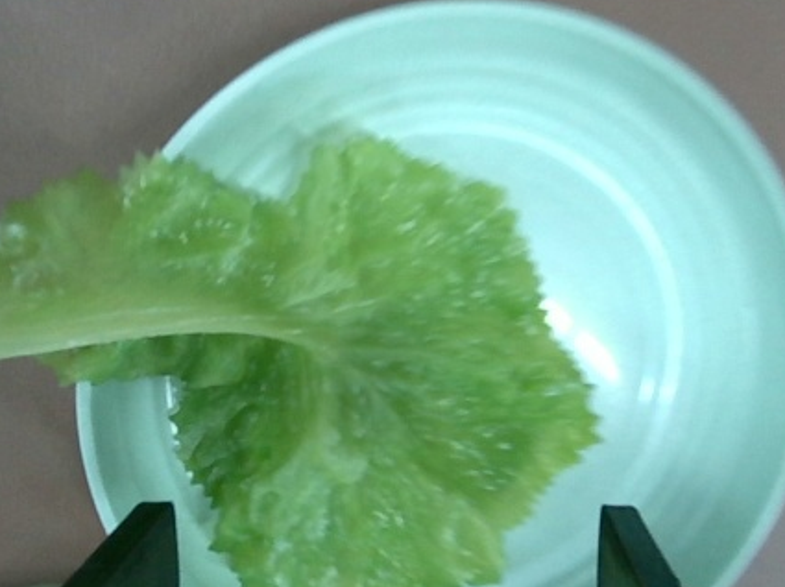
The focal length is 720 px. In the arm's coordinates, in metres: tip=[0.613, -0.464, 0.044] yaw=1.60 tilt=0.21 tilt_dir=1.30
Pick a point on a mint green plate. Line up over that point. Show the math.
Mint green plate: pixel (662, 229)
Where the gripper would land: (376, 506)
Error right in the image: about 0.088 m
Error up in the image: about 0.066 m
Image right, in the arm's axes = (cos(yaw), sin(yaw)) = (cos(1.60), sin(1.60)) = (-0.029, 1.000)
Image up, in the arm's axes = (-sin(yaw), cos(yaw)) = (-1.000, -0.029)
Move = error right * image right + error up * image up = 0.088 * (-0.029, 1.000) + 0.066 * (-1.000, -0.029) = (-0.069, 0.086) m
Goal = tip + move = (0.613, -0.464) + (-0.069, 0.086) = (0.544, -0.378) m
Length of the move = sqrt((-0.069)^2 + 0.086^2) = 0.110 m
Lined up to begin with (within 0.02 m)? 0.110 >= 0.02, so no
